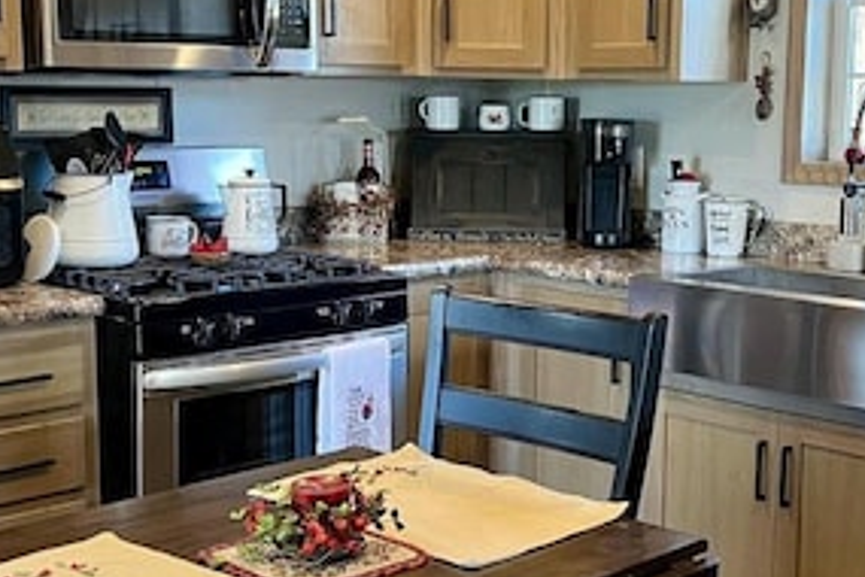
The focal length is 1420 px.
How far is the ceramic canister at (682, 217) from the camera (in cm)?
414.8
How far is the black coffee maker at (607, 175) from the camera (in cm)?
427.7
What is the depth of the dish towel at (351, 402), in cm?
366.2
